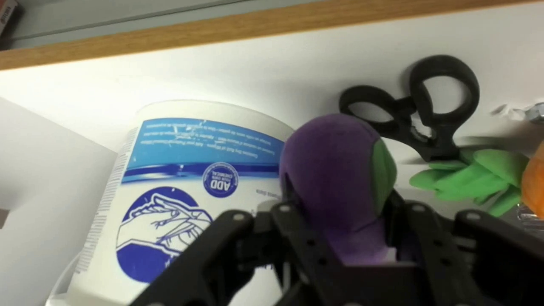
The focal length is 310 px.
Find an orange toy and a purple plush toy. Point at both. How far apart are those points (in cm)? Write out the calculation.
Orange toy: pixel (529, 174), depth ≈ 17.8 cm
Purple plush toy: pixel (337, 164), depth ≈ 14.4 cm
Offset across the image ≈ 11.7 cm
Depth offset = 17.8 - 14.4 = 3.4 cm
Total distance = sqrt(offset across the image^2 + depth offset^2) = sqrt(11.7^2 + 3.4^2) = 12.2 cm
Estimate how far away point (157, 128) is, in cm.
22.6
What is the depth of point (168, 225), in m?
0.192
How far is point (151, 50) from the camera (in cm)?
17.7
